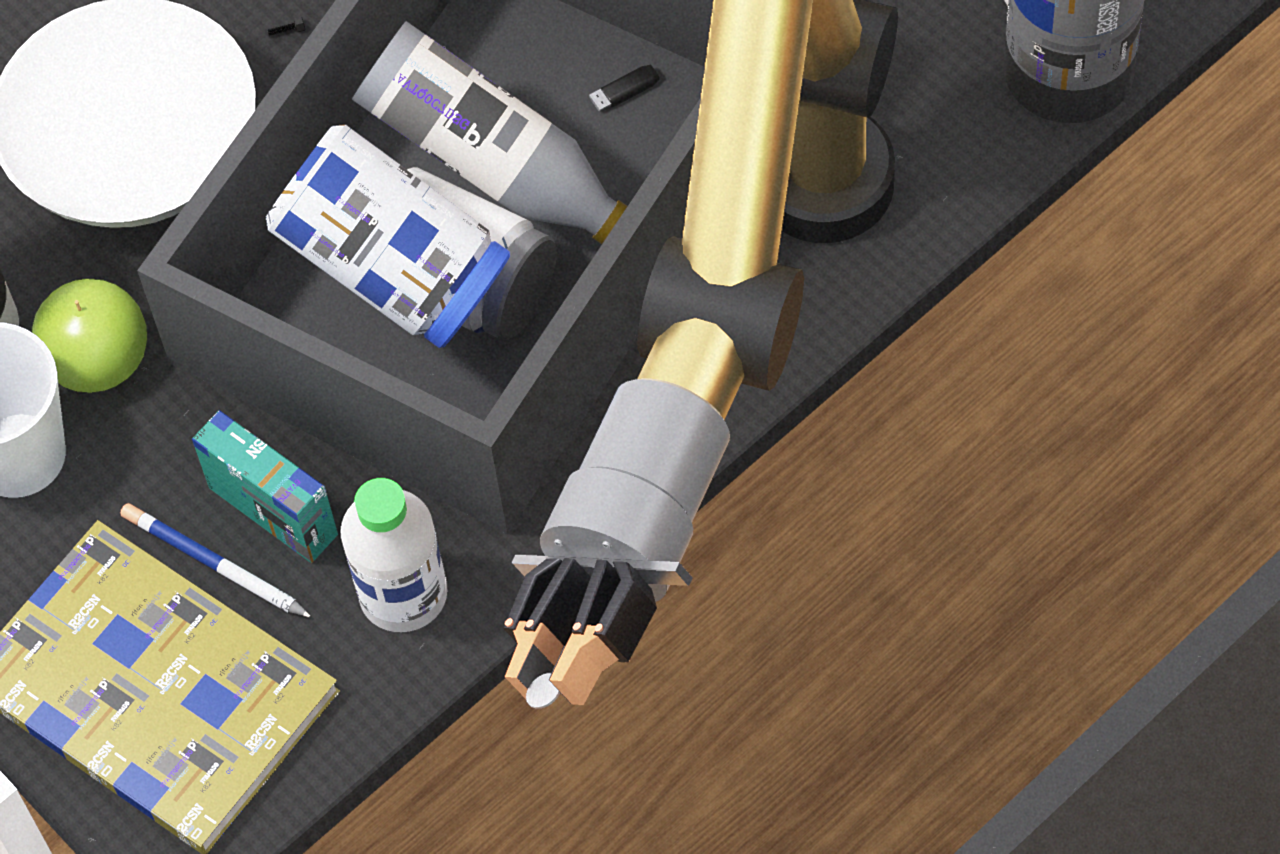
The range from the camera to the spot at pixel column 52, row 417 is 2.2 m.
From where the picture was taken, the bottle at column 394, row 557 is about 2.1 m away.
The distance between the lens and the plug at column 625, row 87 is 2.4 m.
